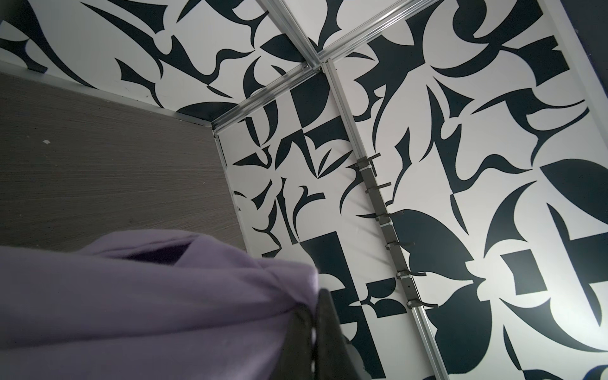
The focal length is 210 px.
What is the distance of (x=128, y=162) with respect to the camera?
0.463m

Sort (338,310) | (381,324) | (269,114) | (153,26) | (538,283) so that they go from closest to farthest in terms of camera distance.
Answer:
1. (153,26)
2. (538,283)
3. (381,324)
4. (338,310)
5. (269,114)

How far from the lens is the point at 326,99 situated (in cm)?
66.3

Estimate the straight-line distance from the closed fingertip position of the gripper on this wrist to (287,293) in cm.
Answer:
1.1

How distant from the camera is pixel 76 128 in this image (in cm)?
40.2

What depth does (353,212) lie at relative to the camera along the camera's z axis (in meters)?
0.644

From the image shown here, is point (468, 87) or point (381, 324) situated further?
point (381, 324)

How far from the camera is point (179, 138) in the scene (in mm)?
605

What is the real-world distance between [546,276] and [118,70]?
105.7 cm

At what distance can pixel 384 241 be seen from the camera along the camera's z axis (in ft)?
2.019

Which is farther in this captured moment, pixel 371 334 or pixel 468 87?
pixel 371 334

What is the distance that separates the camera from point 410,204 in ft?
1.930

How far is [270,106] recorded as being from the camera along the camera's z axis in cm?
73.2

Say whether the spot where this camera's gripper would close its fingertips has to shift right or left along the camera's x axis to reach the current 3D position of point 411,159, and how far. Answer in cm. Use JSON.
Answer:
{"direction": "right", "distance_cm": 27.7}

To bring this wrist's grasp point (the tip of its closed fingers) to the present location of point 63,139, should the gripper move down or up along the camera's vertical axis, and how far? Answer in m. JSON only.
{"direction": "up", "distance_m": 0.122}

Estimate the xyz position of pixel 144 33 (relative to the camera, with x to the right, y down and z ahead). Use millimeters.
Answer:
(-325, -269, 411)

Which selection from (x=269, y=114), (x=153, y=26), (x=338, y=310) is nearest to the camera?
(x=153, y=26)

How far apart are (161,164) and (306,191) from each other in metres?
0.400

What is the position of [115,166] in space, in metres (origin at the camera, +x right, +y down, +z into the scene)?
(-0.406, -0.030, 0.439)

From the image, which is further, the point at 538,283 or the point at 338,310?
the point at 338,310

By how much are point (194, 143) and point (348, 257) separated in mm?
575

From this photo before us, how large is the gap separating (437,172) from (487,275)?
0.877ft

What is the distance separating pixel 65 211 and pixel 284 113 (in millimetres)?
549

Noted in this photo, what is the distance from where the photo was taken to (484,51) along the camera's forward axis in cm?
52.4

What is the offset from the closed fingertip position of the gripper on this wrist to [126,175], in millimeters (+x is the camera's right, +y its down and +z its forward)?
(-394, -63, 359)

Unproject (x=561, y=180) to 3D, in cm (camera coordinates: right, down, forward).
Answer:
(56.8, -0.2, 48.0)

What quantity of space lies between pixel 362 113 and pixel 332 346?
24.73 inches
